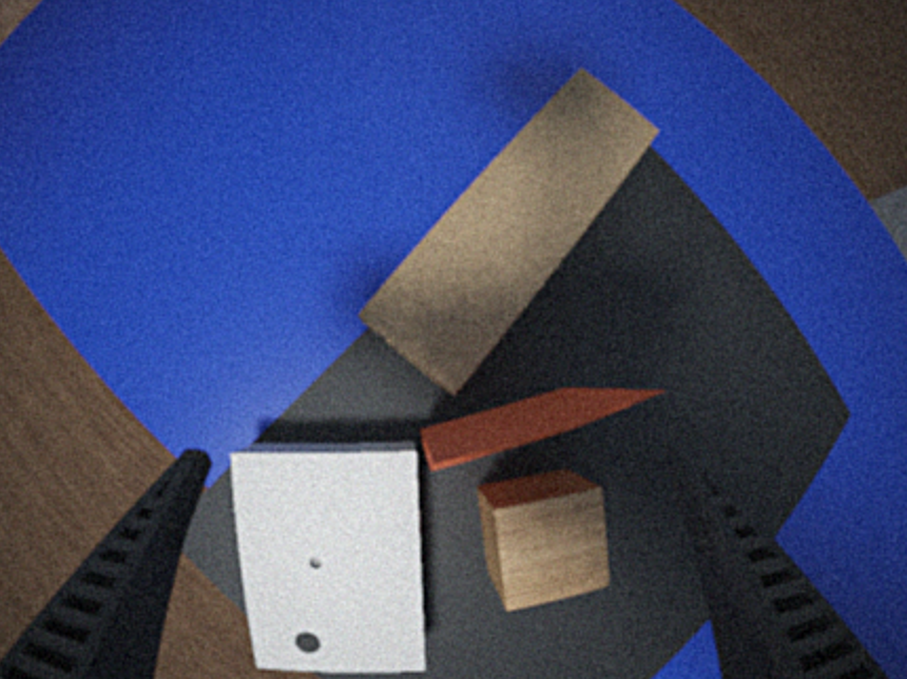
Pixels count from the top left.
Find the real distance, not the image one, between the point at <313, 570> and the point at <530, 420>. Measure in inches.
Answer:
about 5.7 inches
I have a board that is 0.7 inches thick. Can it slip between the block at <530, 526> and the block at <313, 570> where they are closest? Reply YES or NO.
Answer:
YES
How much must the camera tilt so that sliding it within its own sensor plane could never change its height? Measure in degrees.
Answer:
about 8°
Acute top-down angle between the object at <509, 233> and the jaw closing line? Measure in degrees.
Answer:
about 50°
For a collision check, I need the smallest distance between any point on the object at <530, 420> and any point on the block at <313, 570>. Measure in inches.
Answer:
about 0.2 inches
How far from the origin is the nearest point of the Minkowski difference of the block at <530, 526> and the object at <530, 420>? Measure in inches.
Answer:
about 0.7 inches
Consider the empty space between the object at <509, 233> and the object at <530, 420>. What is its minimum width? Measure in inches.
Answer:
about 0.7 inches
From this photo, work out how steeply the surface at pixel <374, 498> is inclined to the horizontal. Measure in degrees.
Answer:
about 0°
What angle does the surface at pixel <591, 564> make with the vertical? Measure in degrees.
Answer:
about 90°
